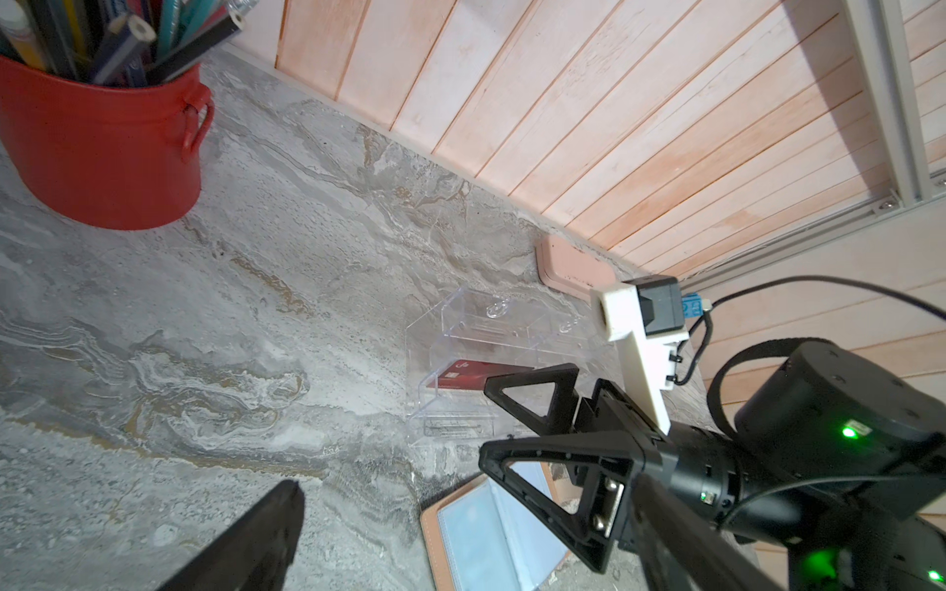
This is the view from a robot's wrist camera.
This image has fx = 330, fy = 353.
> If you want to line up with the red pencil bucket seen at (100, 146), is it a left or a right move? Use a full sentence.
In this image, the red pencil bucket seen at (100, 146) sits on the gripper's left.
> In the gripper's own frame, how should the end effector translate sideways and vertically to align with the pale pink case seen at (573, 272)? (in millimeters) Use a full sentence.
To center the pale pink case seen at (573, 272) on the tool axis, the gripper moves 158 mm right and 92 mm down.
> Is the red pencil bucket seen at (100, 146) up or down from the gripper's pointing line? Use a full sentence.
In the gripper's frame, the vertical direction toward the red pencil bucket seen at (100, 146) is up.
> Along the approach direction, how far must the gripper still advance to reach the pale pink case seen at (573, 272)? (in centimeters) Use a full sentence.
The approach-axis offset between the TCP and the pale pink case seen at (573, 272) is 38 cm.
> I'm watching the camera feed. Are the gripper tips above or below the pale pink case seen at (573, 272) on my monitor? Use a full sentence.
The gripper tips appear below the pale pink case seen at (573, 272) in the shot.
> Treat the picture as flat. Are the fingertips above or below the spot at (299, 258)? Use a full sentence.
The fingertips appear below the spot at (299, 258) in the picture.
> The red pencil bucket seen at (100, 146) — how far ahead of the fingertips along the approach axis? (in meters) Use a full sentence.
The gripper's remaining advance to be level with the red pencil bucket seen at (100, 146) is 0.12 m.
